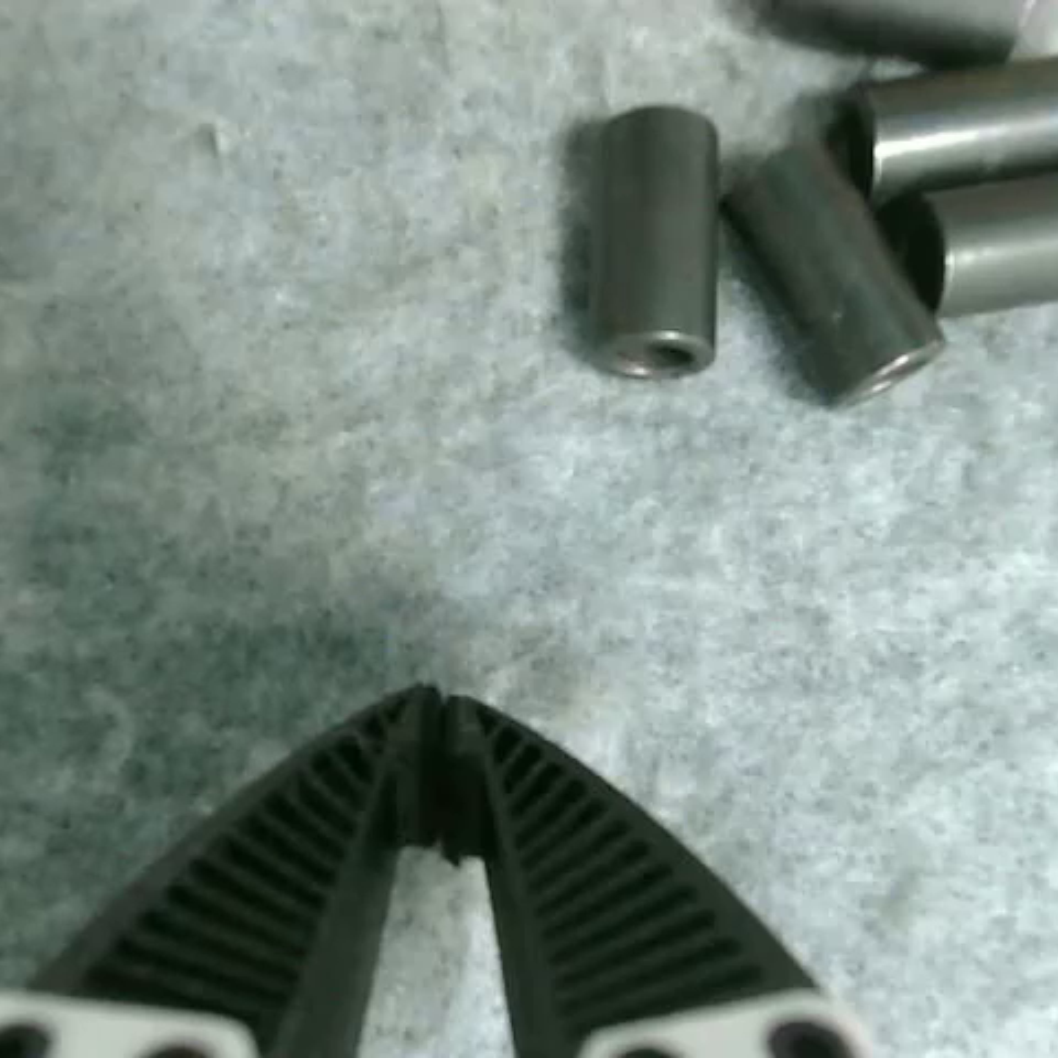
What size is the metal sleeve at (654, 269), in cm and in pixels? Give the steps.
Actual size ≈ 3.7 cm
Endpoints: (654, 106), (654, 378)
Size in pixels = 378 − 106 = 272 px
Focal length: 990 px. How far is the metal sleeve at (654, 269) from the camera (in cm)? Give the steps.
Distance from the camera = focal length × actual size ÷ size in pixels = 990 × 3.7 ÷ 272 = 13.5 cm
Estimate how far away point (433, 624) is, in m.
0.14
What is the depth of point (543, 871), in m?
0.09
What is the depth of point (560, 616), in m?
0.14
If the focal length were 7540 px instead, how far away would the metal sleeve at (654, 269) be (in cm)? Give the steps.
Distance from the camera = focal length × actual size ÷ size in pixels = 7540 × 3.7 ÷ 272 = 102.6 cm
